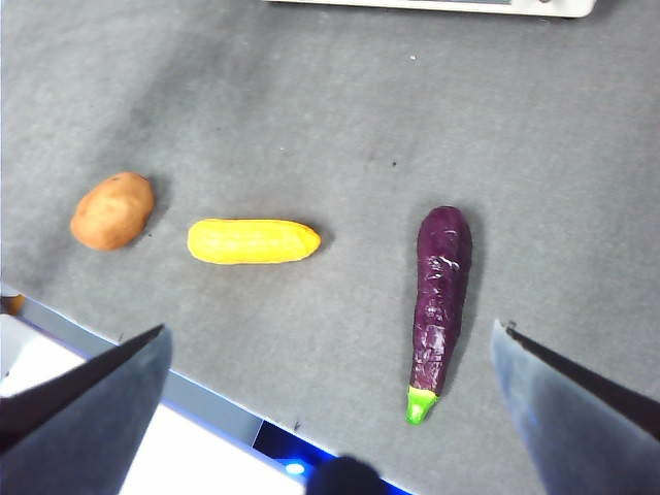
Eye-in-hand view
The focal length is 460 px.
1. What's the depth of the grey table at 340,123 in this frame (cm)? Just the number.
46.9
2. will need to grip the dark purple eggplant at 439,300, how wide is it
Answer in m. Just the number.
0.036
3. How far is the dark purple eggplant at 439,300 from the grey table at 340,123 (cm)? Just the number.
21.9
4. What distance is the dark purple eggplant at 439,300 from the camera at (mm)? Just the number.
346
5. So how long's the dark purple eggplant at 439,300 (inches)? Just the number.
6.0
